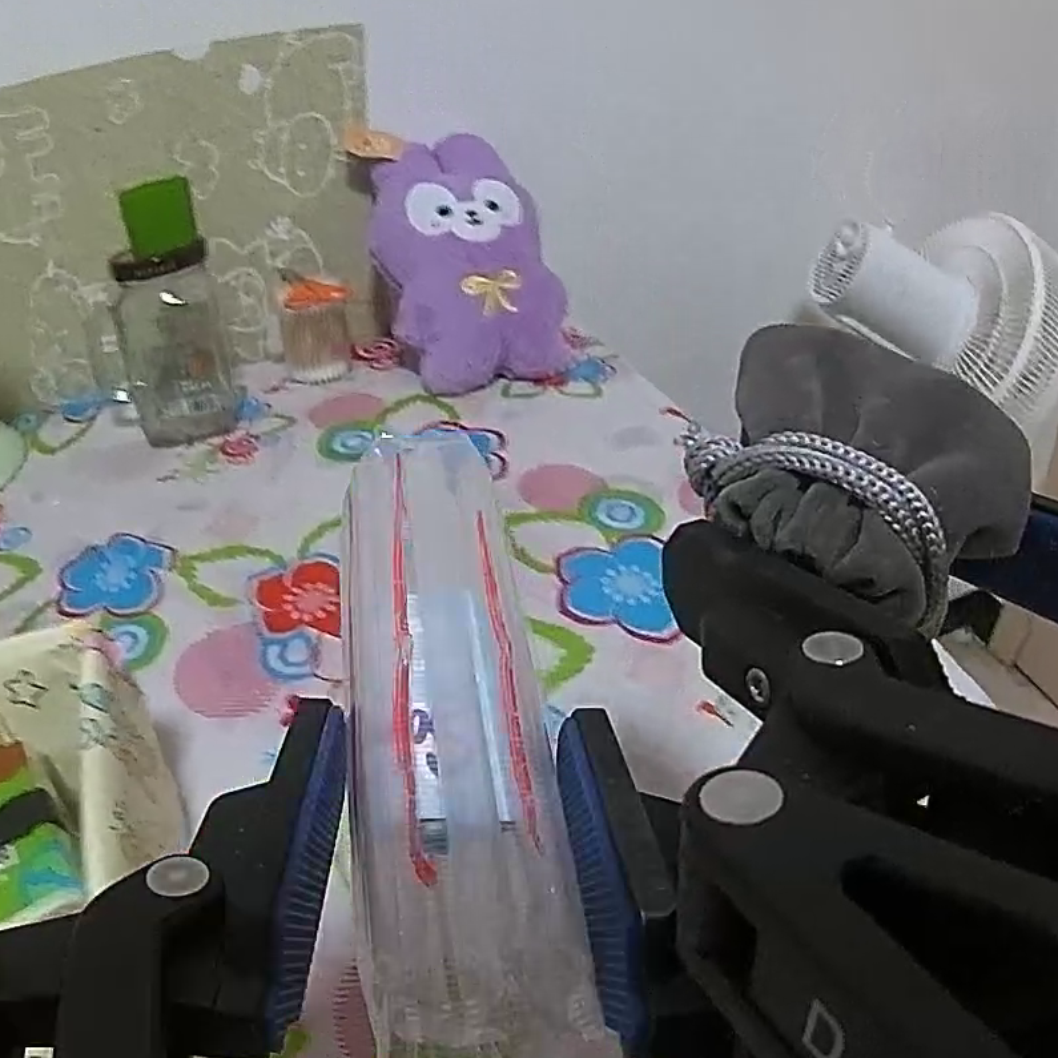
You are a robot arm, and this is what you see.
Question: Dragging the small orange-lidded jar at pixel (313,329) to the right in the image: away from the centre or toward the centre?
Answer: toward the centre

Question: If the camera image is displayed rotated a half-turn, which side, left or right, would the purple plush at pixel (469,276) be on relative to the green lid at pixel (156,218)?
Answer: left

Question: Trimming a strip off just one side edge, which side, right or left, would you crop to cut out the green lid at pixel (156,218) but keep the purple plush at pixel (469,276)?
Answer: left

